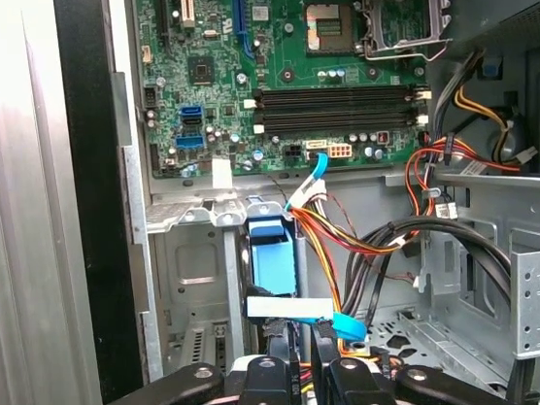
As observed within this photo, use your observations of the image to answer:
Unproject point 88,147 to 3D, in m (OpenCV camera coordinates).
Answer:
(-0.078, -0.024, 0.165)

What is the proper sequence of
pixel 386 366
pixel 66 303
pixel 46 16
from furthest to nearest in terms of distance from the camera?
pixel 66 303, pixel 46 16, pixel 386 366

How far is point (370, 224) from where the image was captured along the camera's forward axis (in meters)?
0.370

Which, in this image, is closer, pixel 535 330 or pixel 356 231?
pixel 535 330

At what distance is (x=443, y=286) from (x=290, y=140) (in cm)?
17.9

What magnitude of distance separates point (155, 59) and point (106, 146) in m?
0.179

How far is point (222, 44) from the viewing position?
0.322 m

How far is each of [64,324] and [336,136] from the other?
29.8 cm

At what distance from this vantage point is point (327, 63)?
0.335 metres

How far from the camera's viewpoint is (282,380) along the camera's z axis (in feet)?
0.347

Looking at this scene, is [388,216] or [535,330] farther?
[388,216]

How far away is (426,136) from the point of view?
34.1 centimetres

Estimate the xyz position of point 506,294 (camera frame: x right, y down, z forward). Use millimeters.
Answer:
(152, 59, 244)

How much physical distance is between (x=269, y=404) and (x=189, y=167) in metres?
0.254

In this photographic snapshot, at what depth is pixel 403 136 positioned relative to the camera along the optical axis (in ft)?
1.149

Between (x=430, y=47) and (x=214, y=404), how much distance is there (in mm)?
330

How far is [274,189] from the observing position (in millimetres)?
350

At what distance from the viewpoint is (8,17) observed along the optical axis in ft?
1.023

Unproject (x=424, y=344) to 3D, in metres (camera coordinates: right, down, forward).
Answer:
(0.131, 0.120, 0.323)

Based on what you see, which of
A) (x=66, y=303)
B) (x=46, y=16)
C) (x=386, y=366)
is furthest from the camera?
(x=66, y=303)

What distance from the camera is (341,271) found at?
35.9 cm

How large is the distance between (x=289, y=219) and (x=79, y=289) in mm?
242

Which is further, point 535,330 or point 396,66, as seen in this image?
point 396,66
